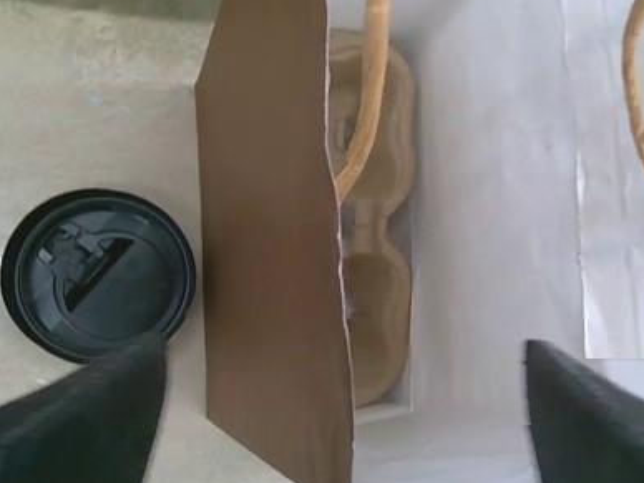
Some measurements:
Along the camera's viewing axis, point x=25, y=349 is 36.7 cm out.
A straight line from point x=87, y=0 to point x=25, y=349 would be 21.2 cm long.
The straight-line distance between point x=180, y=57 and point x=141, y=390 is 32.6 cm.
The range from the camera to point x=110, y=105 is 40.2 cm.
From where the picture was taken, point x=87, y=0 is about 40.9 cm away.
Seen from the camera, point x=553, y=136 lies at a depth of 24.8 cm.
Comparing point x=181, y=311 and point x=141, y=390, the more distant object is point x=181, y=311.
